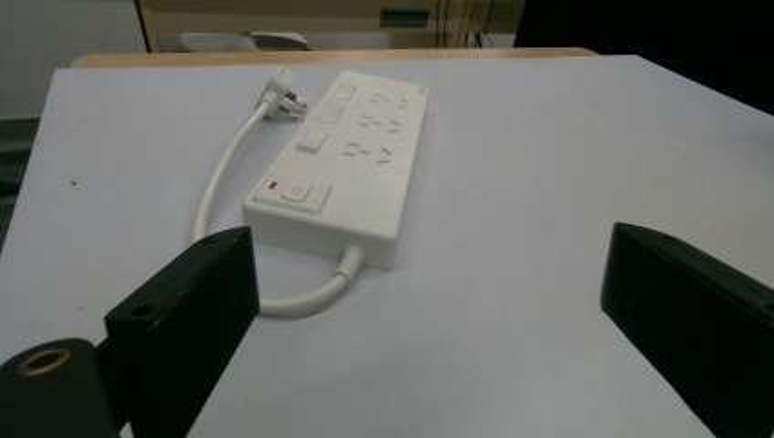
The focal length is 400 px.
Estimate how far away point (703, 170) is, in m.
0.380
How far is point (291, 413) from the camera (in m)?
0.159
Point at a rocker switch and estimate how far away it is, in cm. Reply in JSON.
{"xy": [298, 194], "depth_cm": 22.0}
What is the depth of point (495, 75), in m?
0.495
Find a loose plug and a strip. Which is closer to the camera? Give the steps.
Loose plug: at (283, 93), depth ≈ 32.0 cm
Strip: at (353, 156), depth ≈ 26.5 cm
Compare the depths: 26.5 < 32.0
Closer to the camera: strip
